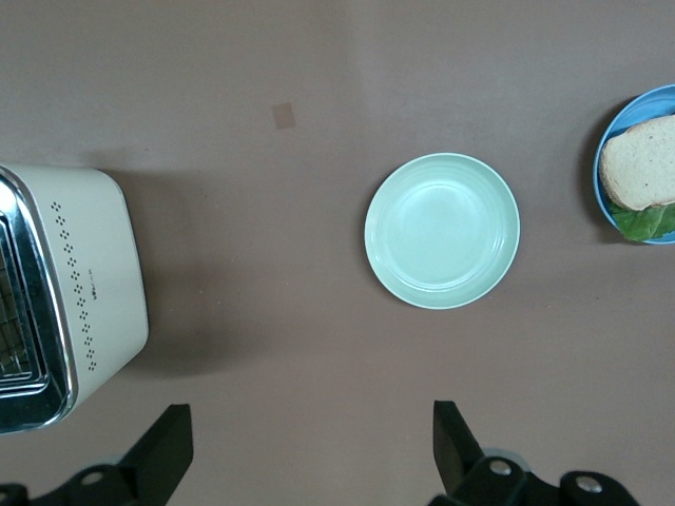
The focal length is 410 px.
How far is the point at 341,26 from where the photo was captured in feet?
1.610

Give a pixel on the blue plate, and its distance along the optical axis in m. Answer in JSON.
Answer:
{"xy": [633, 109], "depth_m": 0.511}

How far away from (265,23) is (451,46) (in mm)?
229

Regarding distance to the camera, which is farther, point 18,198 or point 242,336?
point 242,336

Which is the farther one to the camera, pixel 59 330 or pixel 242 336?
pixel 242 336

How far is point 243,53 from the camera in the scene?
1.613 feet

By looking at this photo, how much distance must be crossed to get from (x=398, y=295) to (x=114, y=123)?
41.5 cm

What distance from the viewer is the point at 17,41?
481 millimetres

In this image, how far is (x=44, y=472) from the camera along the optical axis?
0.579m

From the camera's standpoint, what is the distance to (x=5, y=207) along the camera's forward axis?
13.29 inches

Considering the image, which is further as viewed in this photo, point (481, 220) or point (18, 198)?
point (481, 220)

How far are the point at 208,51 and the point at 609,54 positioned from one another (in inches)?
19.59

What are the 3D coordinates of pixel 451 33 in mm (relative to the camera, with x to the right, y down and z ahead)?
(136, -275, 497)

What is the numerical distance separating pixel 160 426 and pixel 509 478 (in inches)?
4.09

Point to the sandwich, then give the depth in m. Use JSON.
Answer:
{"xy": [642, 162], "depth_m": 0.499}

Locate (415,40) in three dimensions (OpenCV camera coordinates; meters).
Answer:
(0.091, -0.265, 0.496)

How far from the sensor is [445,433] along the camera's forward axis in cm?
13.0

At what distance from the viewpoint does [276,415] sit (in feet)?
1.894

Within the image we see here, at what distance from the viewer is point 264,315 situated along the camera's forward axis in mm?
551
